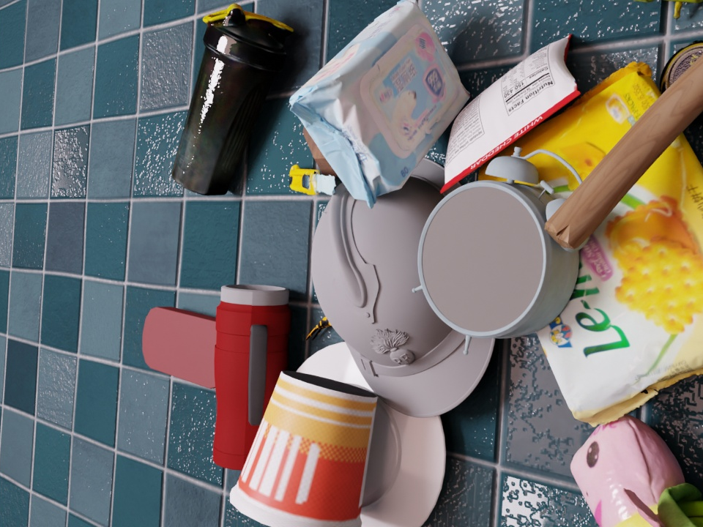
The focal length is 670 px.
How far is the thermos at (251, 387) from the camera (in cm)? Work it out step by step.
Opposite edges: (246, 284), (239, 469)
True size across the line of sight ≈ 20.8 cm
Size in the image = √((246 − 239)² + (469 − 284)²) = 185 px
Depth = focal length × true size / size in the image = 670 × 20.8 / 185 = 75.3 cm
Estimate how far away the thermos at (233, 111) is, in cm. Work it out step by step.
Opposite edges: (251, 12), (196, 193)
True size across the line of sight ≈ 22.8 cm
Size in the image = √((251 − 196)² + (193 − 12)²) = 189 px
Depth = focal length × true size / size in the image = 670 × 22.8 / 189 = 80.8 cm
